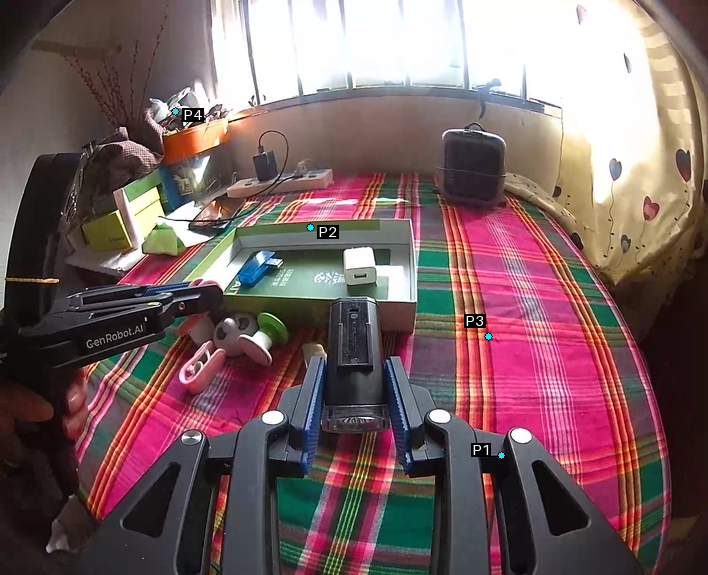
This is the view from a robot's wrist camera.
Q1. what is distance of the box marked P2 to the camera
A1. 33.6cm

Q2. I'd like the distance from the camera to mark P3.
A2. 21.4cm

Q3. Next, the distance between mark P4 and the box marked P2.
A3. 65.2cm

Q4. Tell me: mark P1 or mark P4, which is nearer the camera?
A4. Mark P1

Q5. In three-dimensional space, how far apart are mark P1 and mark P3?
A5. 17.0cm

